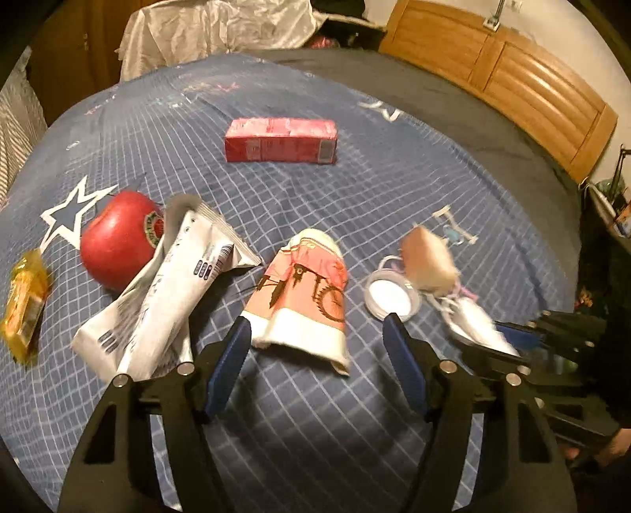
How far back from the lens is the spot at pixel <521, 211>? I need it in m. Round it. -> 0.27 metres.
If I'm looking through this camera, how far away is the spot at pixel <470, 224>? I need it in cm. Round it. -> 25 centimetres.
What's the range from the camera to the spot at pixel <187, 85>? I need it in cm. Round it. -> 44 centimetres.
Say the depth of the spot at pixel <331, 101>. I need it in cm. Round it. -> 41 centimetres.
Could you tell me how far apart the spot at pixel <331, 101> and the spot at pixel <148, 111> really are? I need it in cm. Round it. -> 39 centimetres.
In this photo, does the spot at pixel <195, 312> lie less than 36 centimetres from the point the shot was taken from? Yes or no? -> Yes.
